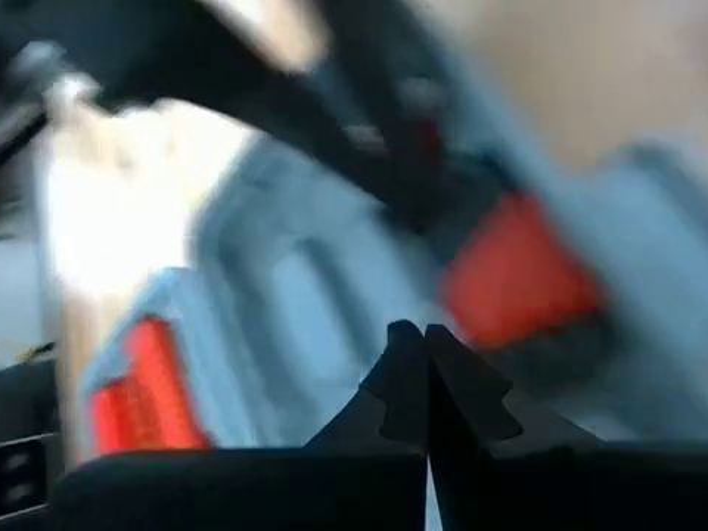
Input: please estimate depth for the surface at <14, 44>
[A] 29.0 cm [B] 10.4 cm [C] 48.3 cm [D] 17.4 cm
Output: B
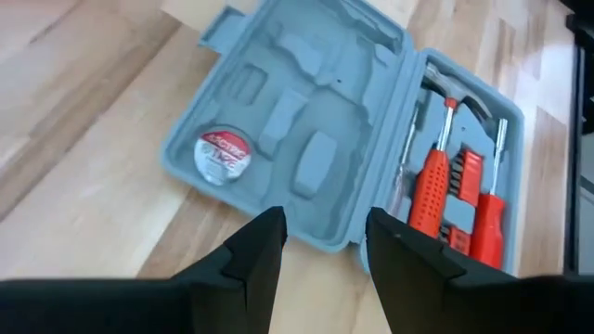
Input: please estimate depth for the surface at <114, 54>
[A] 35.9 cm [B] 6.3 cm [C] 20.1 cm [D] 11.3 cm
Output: C
